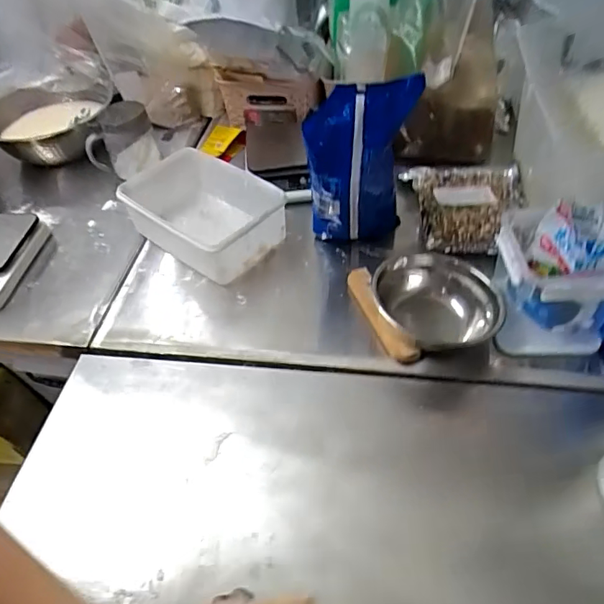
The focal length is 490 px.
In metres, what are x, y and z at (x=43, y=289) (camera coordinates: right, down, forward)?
(-0.366, -0.018, 0.699)

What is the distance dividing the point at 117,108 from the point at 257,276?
0.408m

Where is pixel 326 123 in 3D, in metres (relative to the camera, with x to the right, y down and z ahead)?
(0.028, -0.201, 0.553)

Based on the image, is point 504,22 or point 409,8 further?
point 504,22

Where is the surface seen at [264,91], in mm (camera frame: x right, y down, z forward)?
(-66, -367, 860)

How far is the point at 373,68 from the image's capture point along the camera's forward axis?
2.666 feet

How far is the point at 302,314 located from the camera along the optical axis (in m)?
0.647

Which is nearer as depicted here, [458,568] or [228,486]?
[458,568]

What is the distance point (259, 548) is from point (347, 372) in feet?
0.683

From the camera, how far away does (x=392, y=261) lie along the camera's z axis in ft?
1.946

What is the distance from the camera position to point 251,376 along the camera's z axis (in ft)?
1.906

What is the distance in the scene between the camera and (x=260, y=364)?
1.925ft

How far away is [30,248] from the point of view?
74.7cm

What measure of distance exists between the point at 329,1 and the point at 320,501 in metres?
0.857

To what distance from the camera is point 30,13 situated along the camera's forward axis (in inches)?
36.47

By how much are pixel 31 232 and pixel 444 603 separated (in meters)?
0.724

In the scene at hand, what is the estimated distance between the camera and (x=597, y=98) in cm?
68.6

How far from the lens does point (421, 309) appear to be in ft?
2.026

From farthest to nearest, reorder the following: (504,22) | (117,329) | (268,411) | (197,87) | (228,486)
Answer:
(197,87), (504,22), (117,329), (268,411), (228,486)

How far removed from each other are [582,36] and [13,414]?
5.421ft

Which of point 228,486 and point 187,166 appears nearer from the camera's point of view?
point 228,486

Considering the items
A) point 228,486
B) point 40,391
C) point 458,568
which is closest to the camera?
point 458,568

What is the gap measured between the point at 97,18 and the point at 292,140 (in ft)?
1.281
